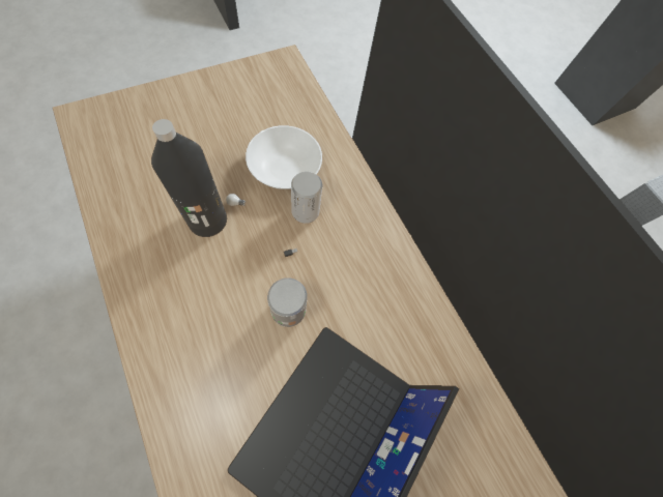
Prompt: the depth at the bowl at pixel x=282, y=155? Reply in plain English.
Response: The camera is 0.932 m from the bowl at pixel x=282, y=155.

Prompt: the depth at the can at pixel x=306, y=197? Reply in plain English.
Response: The camera is 0.759 m from the can at pixel x=306, y=197.

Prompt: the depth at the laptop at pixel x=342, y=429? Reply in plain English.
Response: The camera is 0.695 m from the laptop at pixel x=342, y=429.

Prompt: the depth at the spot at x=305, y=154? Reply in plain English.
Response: The camera is 0.928 m from the spot at x=305, y=154.

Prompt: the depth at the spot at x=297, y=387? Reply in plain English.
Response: The camera is 0.717 m from the spot at x=297, y=387.

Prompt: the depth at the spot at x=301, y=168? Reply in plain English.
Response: The camera is 0.922 m from the spot at x=301, y=168.

